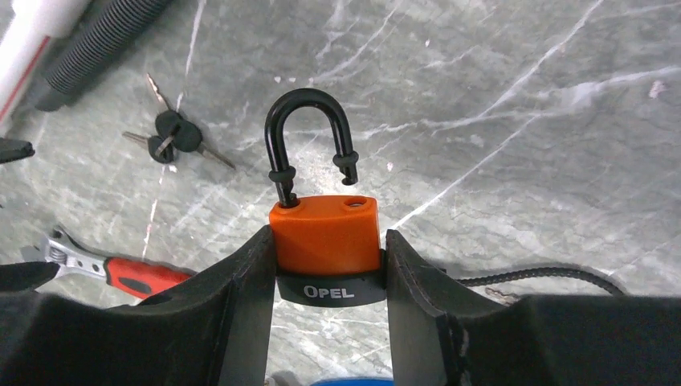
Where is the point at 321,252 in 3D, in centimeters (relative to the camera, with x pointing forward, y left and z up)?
(13.0, 0.9, -2.3)

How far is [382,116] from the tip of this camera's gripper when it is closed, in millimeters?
98

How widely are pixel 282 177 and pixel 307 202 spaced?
1.8 centimetres

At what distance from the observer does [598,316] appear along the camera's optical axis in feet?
0.108

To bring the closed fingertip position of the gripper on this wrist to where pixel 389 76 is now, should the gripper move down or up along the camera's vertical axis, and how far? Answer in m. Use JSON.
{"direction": "up", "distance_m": 0.087}

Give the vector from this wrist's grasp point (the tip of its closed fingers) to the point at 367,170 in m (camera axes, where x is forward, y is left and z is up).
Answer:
(0.081, -0.019, 0.033)

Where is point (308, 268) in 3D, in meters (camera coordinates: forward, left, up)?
(0.133, 0.014, -0.029)

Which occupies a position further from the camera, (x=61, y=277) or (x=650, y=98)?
(x=61, y=277)

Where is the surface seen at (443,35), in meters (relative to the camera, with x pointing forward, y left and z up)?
(0.192, -0.054, 0.086)

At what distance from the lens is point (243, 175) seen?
262 mm

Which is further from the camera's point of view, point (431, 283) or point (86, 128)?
point (86, 128)

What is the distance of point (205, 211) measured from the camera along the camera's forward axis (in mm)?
284

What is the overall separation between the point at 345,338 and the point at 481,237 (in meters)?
0.137

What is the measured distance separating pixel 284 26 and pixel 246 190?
0.119 meters

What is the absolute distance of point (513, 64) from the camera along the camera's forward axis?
18.6 centimetres

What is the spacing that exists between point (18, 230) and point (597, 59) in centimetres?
54.1

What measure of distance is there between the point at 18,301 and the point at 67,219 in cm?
39.9

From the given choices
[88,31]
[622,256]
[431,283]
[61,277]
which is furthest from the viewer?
[61,277]

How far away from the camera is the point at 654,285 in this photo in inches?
7.74

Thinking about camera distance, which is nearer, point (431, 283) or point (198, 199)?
point (431, 283)

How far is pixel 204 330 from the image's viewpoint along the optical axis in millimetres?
66

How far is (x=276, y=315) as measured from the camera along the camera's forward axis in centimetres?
29.5

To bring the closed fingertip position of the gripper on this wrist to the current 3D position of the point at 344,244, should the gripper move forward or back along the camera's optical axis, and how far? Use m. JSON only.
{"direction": "back", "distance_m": 0.022}

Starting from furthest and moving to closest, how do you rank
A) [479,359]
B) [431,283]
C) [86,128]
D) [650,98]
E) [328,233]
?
1. [86,128]
2. [650,98]
3. [328,233]
4. [431,283]
5. [479,359]

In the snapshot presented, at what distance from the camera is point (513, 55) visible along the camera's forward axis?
0.606 ft

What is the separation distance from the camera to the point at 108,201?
0.319m
